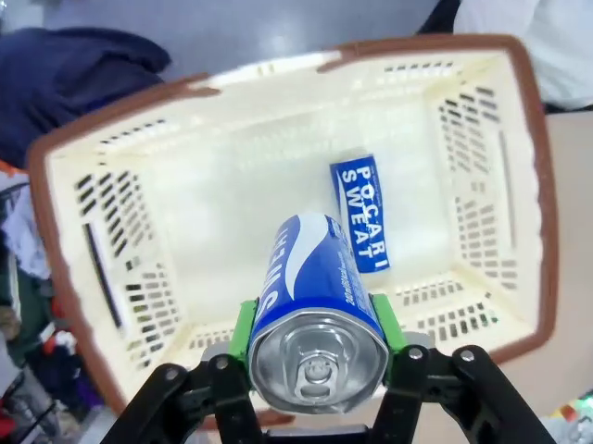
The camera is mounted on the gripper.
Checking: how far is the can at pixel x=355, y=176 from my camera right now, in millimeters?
353 millimeters

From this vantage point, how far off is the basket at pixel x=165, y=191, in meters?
0.399 meters

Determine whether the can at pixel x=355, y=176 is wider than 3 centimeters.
yes

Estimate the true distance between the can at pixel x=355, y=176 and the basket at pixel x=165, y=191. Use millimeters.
233 millimeters

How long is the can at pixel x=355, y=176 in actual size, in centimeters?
12.7 centimeters

